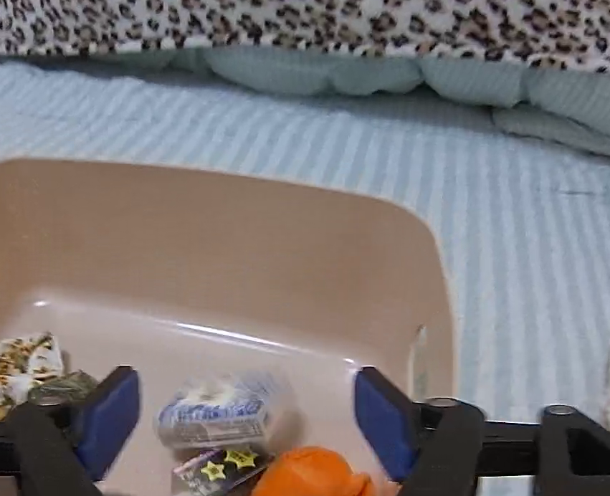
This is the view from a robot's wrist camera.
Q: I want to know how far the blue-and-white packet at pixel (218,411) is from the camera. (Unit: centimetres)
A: 26.1
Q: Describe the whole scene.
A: A pinkish-beige bin sits on light blue and white striped fabric, with a leopard-print cloth along the top of the view. Inside the bin are a blue-and-white packet, a dark item with yellow stars, a bright orange object and some patterned items at the left. Two dark gripper fingers with blue tips reach in from the bottom.
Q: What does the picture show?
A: A gripper is reaching over a pinkish-beige plastic bin with a few small items in it, set on striped fabric.
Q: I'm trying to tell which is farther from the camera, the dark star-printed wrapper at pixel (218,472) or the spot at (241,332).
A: spot at (241,332)
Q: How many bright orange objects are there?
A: There is one bright orange object.
